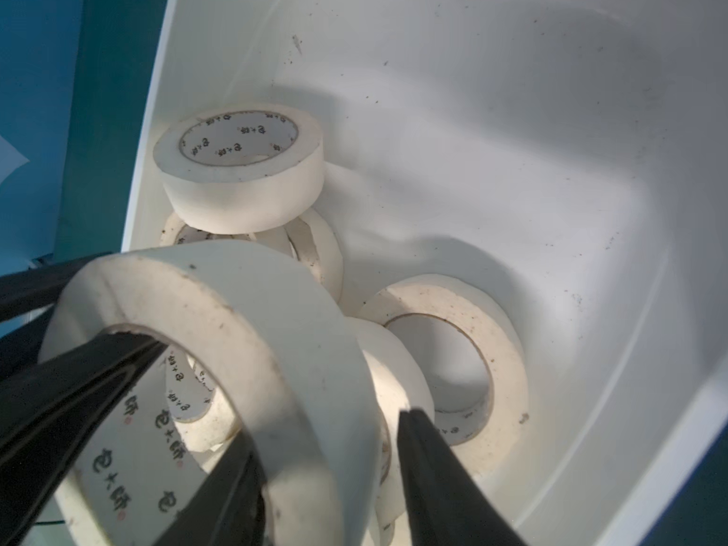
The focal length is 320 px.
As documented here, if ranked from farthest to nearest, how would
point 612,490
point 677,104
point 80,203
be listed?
point 80,203
point 677,104
point 612,490

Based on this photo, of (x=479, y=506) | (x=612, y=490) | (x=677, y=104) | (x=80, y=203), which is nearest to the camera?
(x=479, y=506)

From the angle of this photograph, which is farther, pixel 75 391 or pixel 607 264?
pixel 607 264

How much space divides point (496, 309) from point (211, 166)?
0.652 feet

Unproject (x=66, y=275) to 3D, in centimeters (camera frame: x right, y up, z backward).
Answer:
(-9.9, -0.1, -9.4)

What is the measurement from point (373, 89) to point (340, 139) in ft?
0.136

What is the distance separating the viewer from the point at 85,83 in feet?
1.195

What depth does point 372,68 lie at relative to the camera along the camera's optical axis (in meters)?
0.237

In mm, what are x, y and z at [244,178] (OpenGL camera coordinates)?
(-71, 52, -179)

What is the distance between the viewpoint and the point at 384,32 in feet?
0.757

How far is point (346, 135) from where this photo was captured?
25.0cm

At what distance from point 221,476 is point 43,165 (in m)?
0.553

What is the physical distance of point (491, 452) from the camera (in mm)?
204

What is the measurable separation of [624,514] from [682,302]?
0.274 ft

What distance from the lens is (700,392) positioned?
128 millimetres

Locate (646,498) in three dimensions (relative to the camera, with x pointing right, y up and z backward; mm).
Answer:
(104, -78, -135)

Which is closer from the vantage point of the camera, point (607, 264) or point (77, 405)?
point (77, 405)

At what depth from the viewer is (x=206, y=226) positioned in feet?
0.634

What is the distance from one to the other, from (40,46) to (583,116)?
0.565 metres

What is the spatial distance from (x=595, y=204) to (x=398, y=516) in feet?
0.679

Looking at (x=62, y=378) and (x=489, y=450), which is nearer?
(x=62, y=378)

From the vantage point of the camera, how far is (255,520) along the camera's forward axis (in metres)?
0.079

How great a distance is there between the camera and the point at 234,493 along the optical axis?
64 mm
